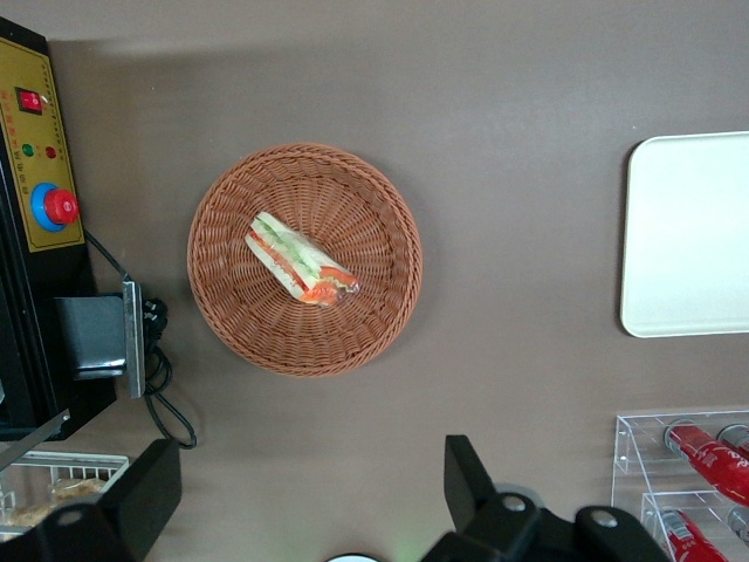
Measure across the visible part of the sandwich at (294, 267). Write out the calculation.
True size: about 5.8 cm
Edges: (282, 283), (313, 244)
Size in pixels = sqrt((313 - 282)^2 + (283 - 244)^2) = 50 px
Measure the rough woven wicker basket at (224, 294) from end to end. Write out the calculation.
True size: about 29.1 cm
Edges: (187, 260), (421, 260)
Size in pixels = 421 - 187 = 234 px
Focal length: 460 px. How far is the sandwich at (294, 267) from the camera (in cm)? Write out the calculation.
Distance from the camera = focal length * true size / size in pixels = 460 * 5.8 / 50 = 53.4 cm
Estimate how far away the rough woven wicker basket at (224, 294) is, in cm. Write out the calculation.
Distance from the camera = focal length * true size / size in pixels = 460 * 29.1 / 234 = 57.2 cm
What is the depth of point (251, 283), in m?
0.612
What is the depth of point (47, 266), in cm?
53.8
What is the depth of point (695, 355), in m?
0.635
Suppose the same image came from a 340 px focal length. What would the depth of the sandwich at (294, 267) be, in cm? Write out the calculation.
Distance from the camera = focal length * true size / size in pixels = 340 * 5.8 / 50 = 39.4 cm
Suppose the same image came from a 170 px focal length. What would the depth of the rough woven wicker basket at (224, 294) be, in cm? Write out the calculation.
Distance from the camera = focal length * true size / size in pixels = 170 * 29.1 / 234 = 21.1 cm
